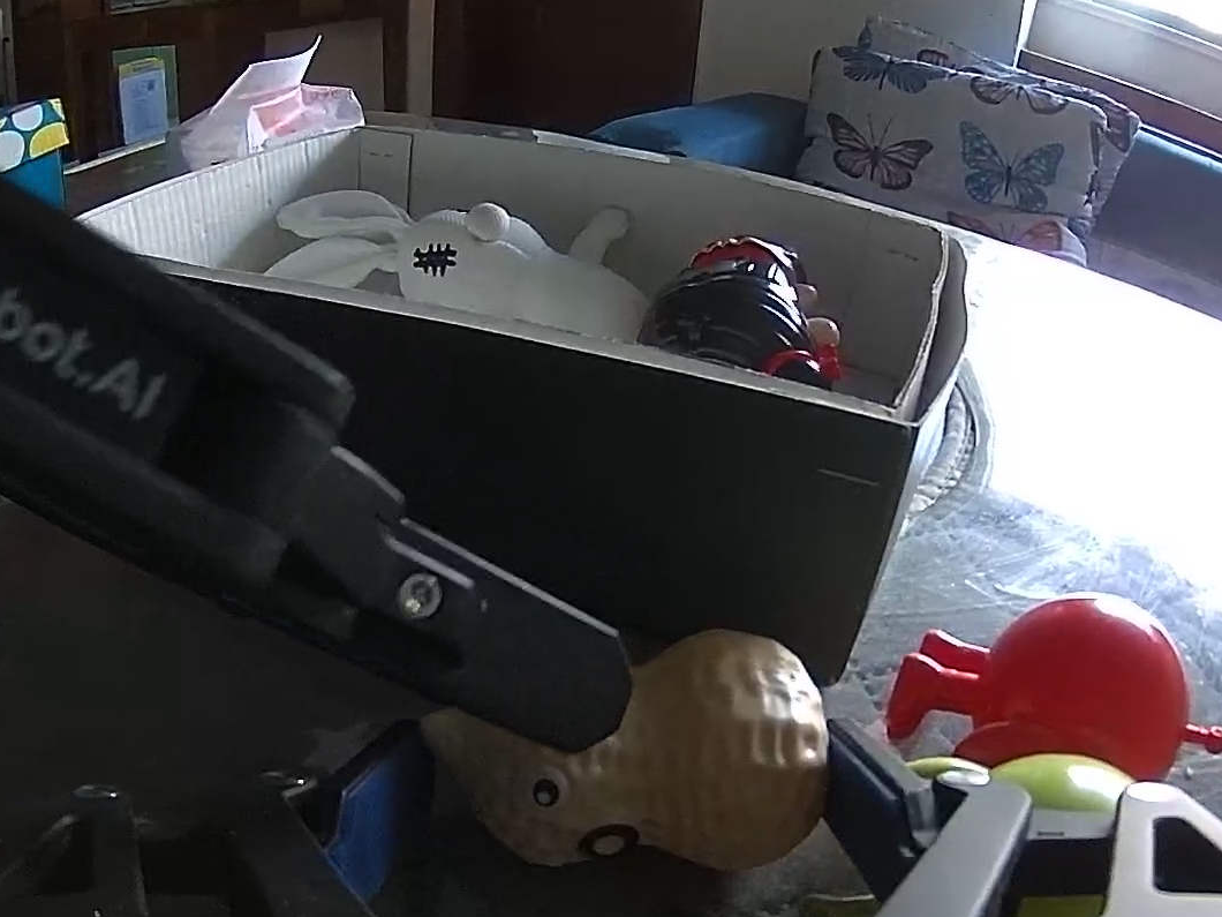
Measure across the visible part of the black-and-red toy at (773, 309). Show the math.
Actual size ~ 5.5 cm
Opposite edges: (669, 284), (836, 324)
Apparent size = sqrt((836 - 669)**2 + (324 - 284)**2) = 172 px
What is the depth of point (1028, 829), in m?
0.087
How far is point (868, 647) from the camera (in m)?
0.214
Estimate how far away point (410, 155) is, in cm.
36.4
